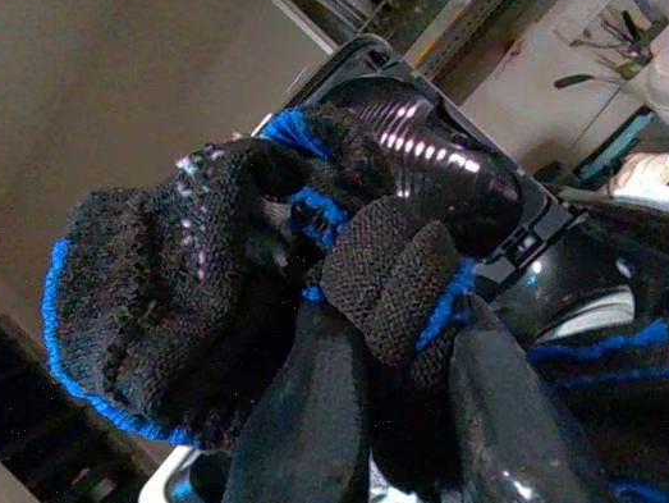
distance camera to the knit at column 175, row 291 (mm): 83
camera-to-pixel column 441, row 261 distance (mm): 80
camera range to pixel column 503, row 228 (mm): 679
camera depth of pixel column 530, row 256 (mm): 657
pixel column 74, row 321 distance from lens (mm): 85
